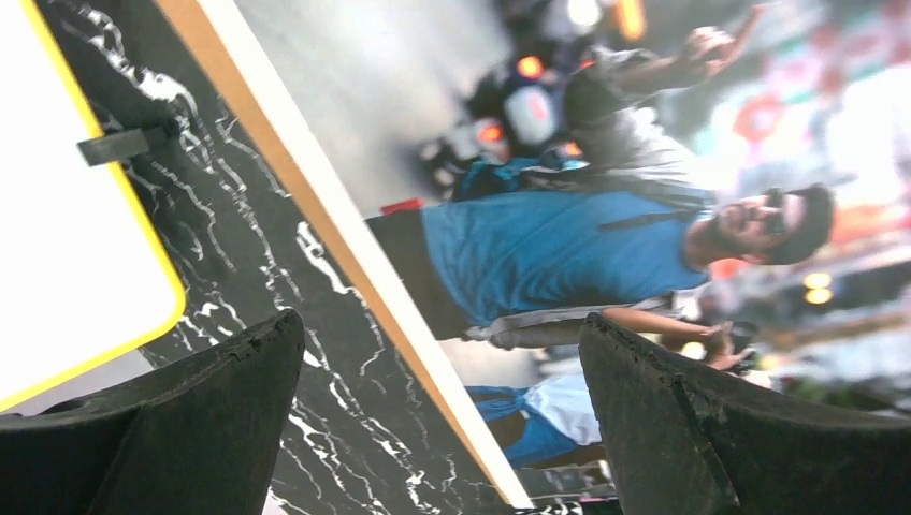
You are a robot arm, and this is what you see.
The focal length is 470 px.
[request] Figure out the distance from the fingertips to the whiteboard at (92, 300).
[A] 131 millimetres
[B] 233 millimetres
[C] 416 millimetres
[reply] [B] 233 millimetres
